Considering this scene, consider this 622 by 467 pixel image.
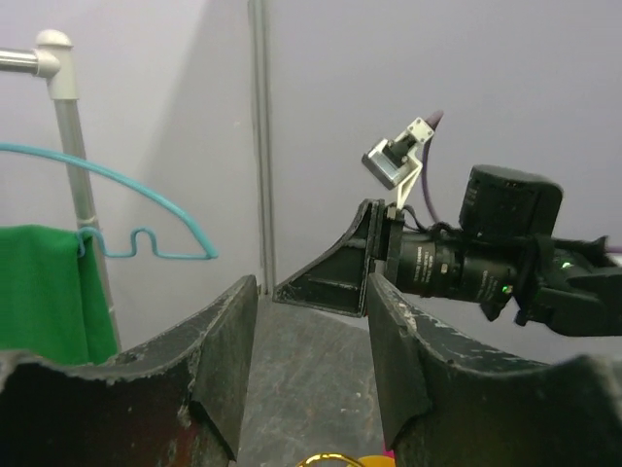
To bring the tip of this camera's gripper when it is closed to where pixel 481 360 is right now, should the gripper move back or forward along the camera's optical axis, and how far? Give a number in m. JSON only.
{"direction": "back", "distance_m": 0.080}

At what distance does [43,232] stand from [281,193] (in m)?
0.65

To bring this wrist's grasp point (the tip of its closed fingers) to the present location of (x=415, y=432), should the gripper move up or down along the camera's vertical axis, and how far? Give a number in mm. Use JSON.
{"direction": "down", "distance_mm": 22}

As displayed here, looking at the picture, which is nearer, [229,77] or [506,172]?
[506,172]

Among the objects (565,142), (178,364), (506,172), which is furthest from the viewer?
(565,142)

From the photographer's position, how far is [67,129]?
1.275 ft

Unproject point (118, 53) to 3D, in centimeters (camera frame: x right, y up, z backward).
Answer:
(-32.4, 29.1, -61.1)

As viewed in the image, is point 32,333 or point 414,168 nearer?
point 414,168

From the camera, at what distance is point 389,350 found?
10.3cm

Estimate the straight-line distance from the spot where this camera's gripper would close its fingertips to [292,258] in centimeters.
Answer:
85.9

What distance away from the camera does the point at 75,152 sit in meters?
0.40

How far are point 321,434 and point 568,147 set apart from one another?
605mm

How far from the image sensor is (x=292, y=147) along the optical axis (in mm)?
899

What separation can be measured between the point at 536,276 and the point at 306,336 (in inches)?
23.83

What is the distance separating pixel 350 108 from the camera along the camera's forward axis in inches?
31.05

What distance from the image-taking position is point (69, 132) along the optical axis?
1.280ft

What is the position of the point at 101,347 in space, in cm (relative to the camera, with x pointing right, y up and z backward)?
(-23.5, -12.5, -41.0)

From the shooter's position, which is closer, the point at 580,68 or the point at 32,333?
the point at 32,333

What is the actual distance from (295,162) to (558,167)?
536 millimetres

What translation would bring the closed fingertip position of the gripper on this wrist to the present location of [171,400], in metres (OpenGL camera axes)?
(-0.021, -0.007, 0.089)

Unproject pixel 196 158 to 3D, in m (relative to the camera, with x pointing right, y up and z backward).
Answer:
(-0.249, 0.155, -0.784)

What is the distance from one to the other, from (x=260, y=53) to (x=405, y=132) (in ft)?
2.10

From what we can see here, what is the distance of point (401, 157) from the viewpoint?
0.33m

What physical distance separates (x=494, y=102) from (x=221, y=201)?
589 millimetres

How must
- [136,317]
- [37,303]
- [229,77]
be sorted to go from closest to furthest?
[37,303] < [136,317] < [229,77]

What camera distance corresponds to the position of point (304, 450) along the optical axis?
569 mm

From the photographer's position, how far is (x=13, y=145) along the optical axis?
0.33 m
